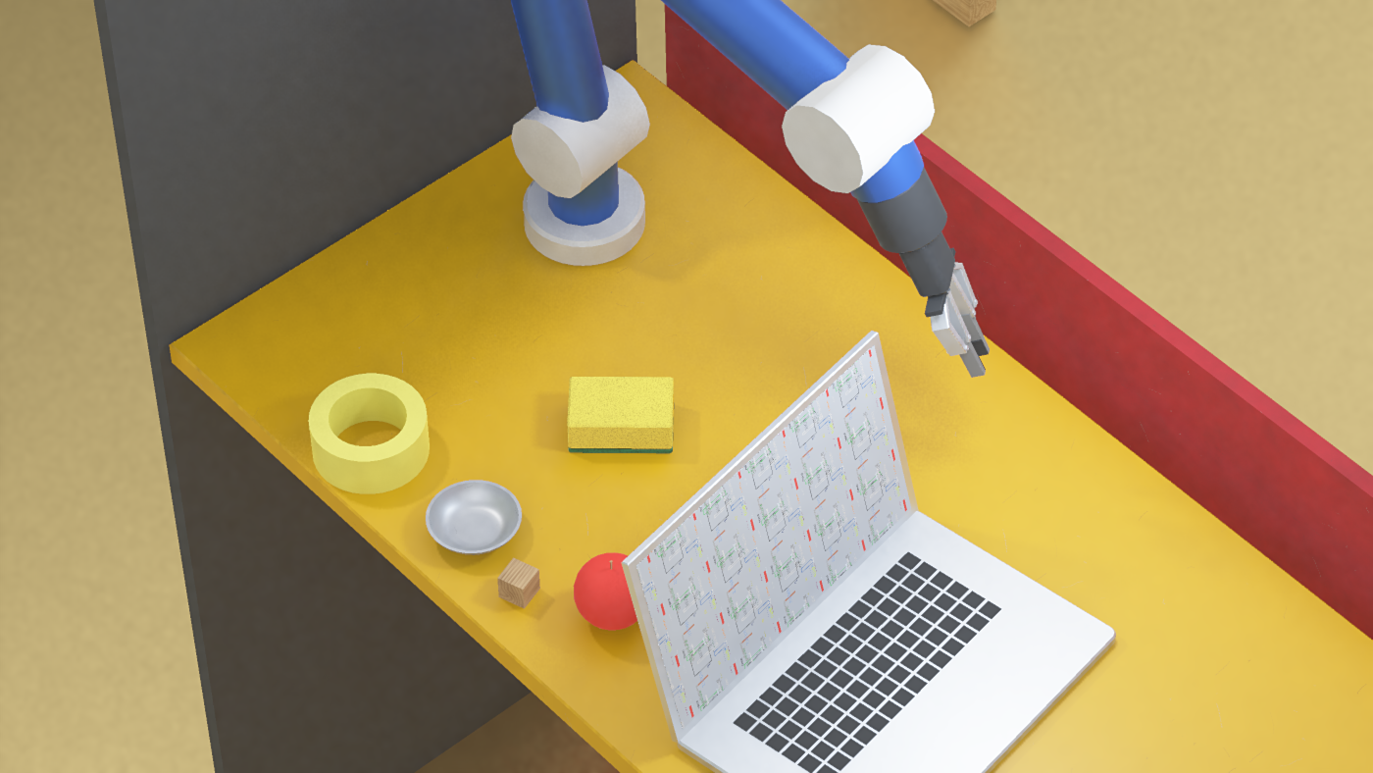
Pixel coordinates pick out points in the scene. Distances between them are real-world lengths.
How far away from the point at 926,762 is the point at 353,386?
2.286ft

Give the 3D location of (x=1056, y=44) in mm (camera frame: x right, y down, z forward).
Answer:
(508, -469, 5949)

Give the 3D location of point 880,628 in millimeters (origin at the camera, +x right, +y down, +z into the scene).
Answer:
(181, 226, 4057)

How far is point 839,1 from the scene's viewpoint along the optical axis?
6.014 m

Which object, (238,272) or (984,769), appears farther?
(238,272)

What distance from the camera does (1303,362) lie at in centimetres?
554.9

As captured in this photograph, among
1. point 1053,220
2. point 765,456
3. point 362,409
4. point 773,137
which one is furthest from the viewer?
point 1053,220

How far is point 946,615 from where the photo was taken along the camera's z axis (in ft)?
13.336

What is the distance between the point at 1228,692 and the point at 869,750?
1.124 feet

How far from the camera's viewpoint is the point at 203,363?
431.0 centimetres

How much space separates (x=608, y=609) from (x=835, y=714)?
0.765 ft

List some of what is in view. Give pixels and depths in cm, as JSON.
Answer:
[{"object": "sponge", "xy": [621, 415], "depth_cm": 420.1}]

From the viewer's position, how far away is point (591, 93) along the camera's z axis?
4.269m

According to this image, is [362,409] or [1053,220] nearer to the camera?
[362,409]

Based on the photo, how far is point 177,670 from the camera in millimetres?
5239

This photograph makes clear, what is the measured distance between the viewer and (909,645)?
4041 millimetres

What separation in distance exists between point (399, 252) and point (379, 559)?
1.732 ft

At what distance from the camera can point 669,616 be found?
3.904m
